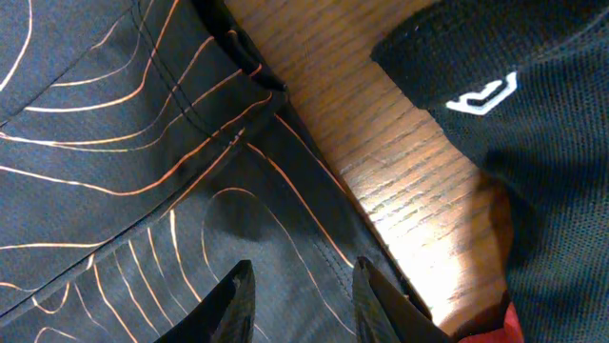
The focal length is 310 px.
1. What's the sideways correction so the jaws line up with the black garment at (468, 42)? (Unit: cm) Answer in JSON. Use signs: + is left.
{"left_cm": -4}
2. Camera distance of the black garment at (468, 42)? (Unit: cm) Answer in JSON.
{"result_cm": 7}
